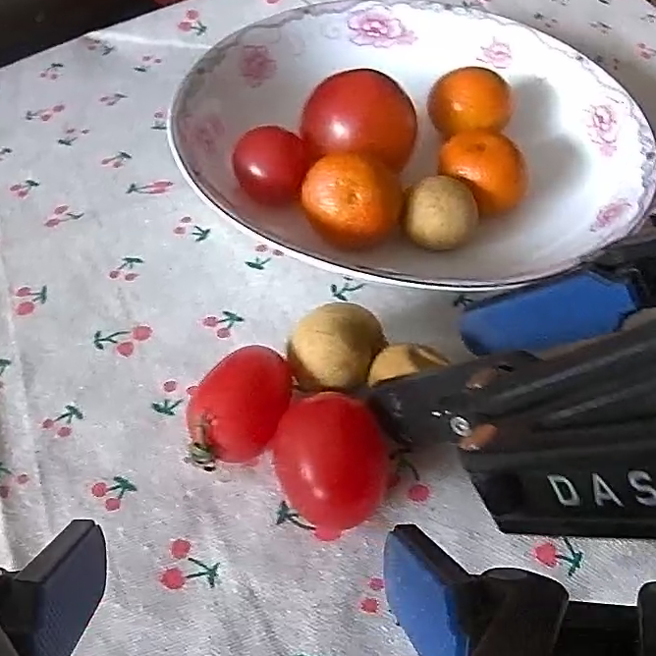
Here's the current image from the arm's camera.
What's the actual width across the orange near [352, 200]?
A) 0.059m B) 0.033m
-> B
How distant is the white flowered plate near [586, 142] from the big tomato near [357, 112]?
A) 0.072m B) 0.102m
-> B
Camera-to-orange near [352, 200] range?
A) 0.223m B) 0.474m
-> A
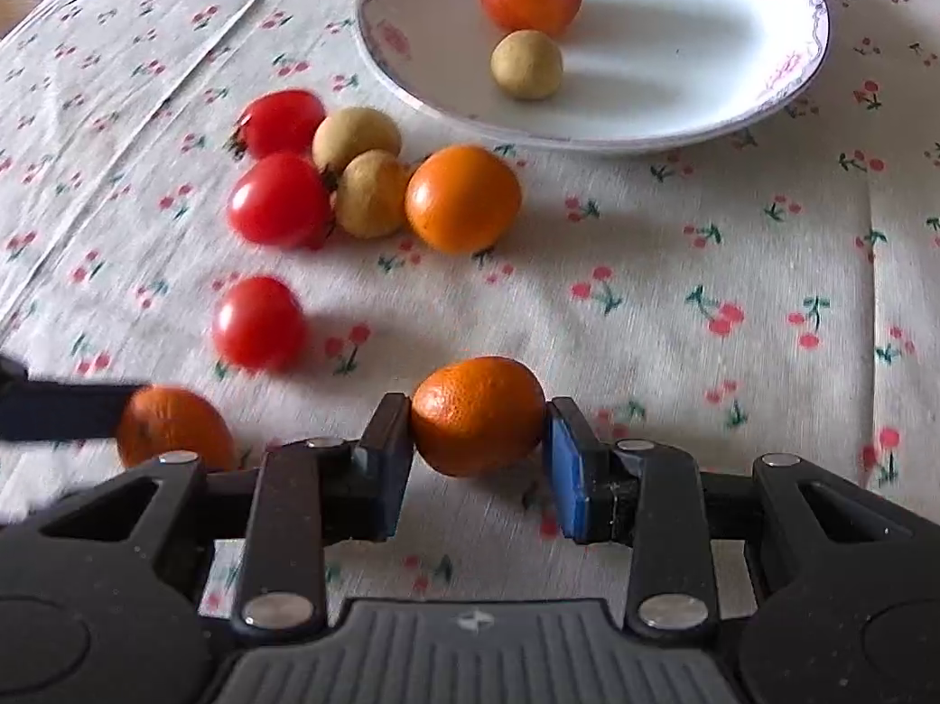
What's the actual width across the tan round fruit near [526, 67]?
A) 0.052m B) 0.109m C) 0.012m D) 0.025m
-> D
How distant is the cherry-print cloth near [868, 282] from the tan round fruit near [526, 67]?
A) 0.223m B) 0.134m C) 0.081m D) 0.372m
-> B
Camera-to-tan round fruit near [526, 67] range?
A) 0.224m B) 0.145m
-> A
